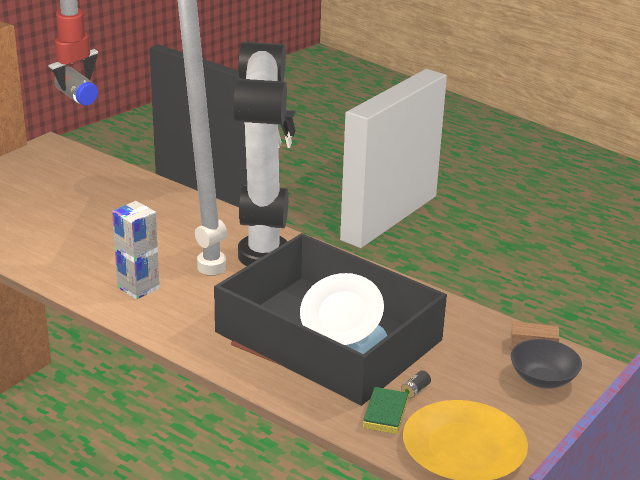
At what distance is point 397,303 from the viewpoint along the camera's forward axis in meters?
2.58

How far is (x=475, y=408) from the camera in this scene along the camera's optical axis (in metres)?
2.32

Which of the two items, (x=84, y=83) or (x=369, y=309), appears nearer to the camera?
(x=369, y=309)

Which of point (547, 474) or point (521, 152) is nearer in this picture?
point (547, 474)

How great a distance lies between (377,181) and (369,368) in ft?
6.78

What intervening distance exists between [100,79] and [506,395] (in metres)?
3.32

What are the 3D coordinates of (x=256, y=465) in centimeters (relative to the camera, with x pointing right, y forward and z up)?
(-18.2, 332.5, -64.7)

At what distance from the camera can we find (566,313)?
13.272 ft

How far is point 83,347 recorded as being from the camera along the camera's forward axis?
379.5cm

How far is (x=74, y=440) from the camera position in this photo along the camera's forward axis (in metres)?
3.40

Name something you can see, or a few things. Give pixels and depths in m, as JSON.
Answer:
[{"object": "sponge", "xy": [385, 410], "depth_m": 2.290}, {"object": "jar", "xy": [78, 87], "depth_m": 2.870}]

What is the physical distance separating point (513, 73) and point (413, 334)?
3.23m

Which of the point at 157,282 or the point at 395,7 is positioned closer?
the point at 157,282

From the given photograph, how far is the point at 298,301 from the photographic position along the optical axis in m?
2.65

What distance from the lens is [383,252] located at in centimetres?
436.8

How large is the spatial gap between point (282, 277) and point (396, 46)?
3.39 metres

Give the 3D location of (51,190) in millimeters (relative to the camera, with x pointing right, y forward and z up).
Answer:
(-716, 3089, 132)

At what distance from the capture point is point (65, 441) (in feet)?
11.13
